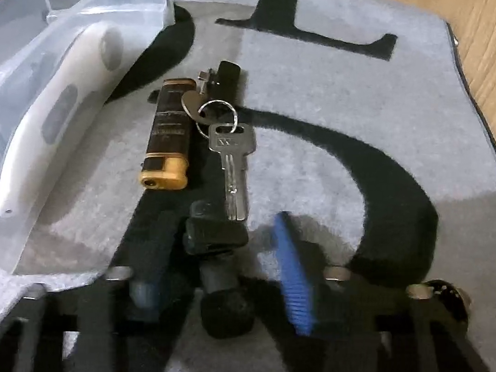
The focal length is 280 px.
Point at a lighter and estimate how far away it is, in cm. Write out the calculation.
Location: (168, 136)
Edges: (151, 131), (191, 136)
Apparent size = sqrt((191 - 151)^2 + (136 - 131)^2) = 40 px
Real size: about 2.2 cm
Distance = focal length * real size / apparent size = 280 * 2.2 / 40 = 15.4 cm
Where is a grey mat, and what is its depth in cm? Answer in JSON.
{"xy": [393, 85], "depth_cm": 18.8}
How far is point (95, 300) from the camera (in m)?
0.065
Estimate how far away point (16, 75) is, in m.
0.097
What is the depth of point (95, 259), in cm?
11.5
